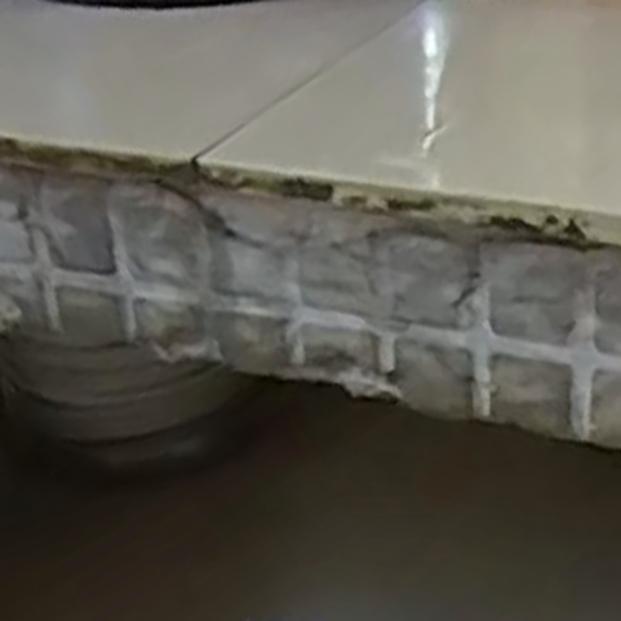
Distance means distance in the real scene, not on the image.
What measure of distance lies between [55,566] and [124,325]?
513 millimetres

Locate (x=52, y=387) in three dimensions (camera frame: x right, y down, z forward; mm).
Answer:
(-160, 48, 830)

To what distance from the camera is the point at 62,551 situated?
0.861 metres

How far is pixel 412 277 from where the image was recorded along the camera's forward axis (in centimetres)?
33.2

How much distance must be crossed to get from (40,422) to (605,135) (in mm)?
436

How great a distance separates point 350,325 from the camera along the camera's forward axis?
1.145ft

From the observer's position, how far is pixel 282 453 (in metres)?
0.847

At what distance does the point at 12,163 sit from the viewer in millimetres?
373

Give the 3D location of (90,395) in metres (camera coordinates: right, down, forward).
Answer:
(-0.137, 0.054, 0.833)

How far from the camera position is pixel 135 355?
32.32 inches

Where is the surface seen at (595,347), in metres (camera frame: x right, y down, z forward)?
(0.071, 0.009, 0.319)

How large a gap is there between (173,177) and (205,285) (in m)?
0.035

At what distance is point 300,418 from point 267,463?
38 millimetres

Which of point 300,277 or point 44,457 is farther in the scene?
point 44,457

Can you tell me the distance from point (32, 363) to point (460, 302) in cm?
54.1

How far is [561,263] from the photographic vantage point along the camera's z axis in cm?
31.3

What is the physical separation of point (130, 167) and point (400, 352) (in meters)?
0.086

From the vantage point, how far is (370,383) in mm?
360

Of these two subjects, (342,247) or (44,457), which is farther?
(44,457)

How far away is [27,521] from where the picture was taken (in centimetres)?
85.6
